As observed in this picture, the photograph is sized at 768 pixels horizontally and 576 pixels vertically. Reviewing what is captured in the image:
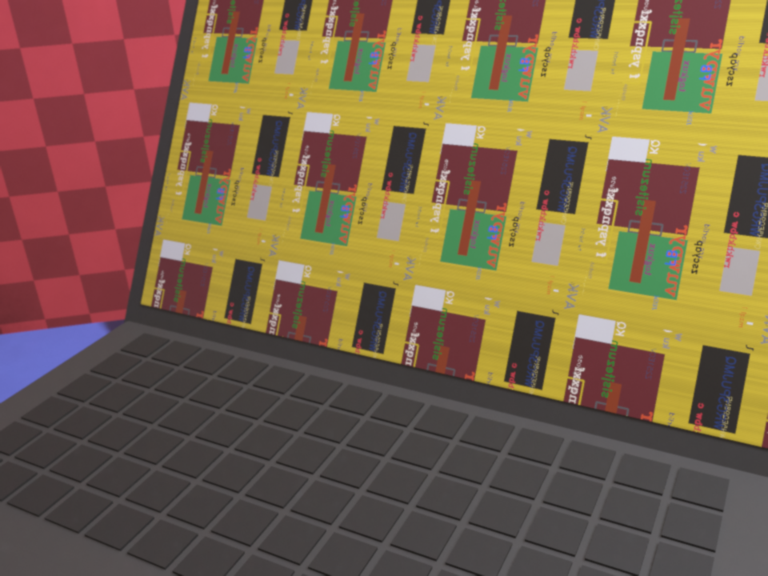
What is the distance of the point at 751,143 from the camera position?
0.280m

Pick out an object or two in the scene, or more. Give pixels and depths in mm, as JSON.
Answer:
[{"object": "laptop", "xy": [427, 305], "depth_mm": 327}]

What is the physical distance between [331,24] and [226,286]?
13.0cm

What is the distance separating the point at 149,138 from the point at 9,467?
355 millimetres

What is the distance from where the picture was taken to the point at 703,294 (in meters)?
0.283

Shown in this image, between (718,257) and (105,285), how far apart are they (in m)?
0.503

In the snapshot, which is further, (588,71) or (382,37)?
(382,37)

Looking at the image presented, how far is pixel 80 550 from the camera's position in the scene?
0.258 meters

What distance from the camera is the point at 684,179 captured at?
28.9cm

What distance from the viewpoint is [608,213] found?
0.982 feet

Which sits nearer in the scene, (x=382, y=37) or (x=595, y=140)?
(x=595, y=140)

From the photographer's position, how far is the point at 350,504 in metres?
0.270

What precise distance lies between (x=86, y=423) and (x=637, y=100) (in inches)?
9.84

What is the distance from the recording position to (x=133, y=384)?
344mm

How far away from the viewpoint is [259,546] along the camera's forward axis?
0.832 ft

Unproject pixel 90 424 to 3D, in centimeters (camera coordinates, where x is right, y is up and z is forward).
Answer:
(-11.8, -5.5, 31.8)

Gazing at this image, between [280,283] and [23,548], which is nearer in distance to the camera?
[23,548]

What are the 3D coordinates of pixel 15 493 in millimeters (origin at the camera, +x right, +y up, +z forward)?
(-133, -74, 285)
